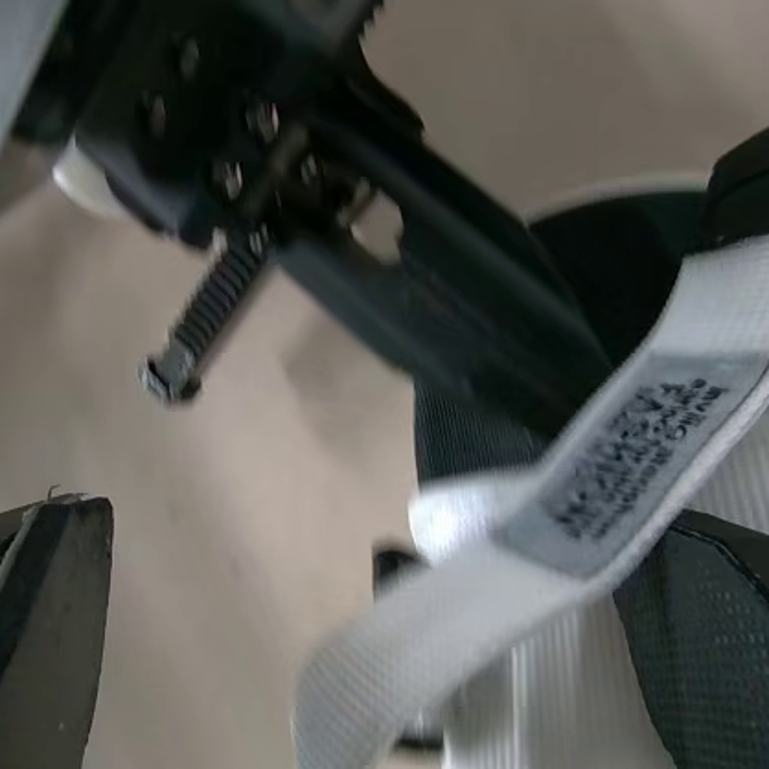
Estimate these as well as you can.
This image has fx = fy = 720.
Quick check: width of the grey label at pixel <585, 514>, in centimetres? 1.1cm
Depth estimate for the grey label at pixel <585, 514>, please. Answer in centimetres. 8.6cm
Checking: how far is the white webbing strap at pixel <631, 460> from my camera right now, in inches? 3.4in
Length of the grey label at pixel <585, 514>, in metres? 0.032m
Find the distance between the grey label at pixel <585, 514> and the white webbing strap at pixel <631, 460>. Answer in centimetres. 0.8cm
